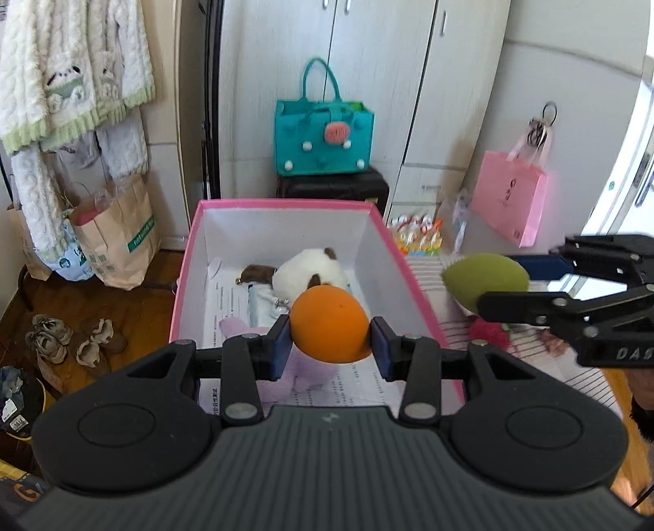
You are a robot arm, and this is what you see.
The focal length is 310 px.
In reality, the orange sponge egg is 3.5 cm wide.
Of the pair the orange sponge egg and the pink box, the one farther out is the pink box.
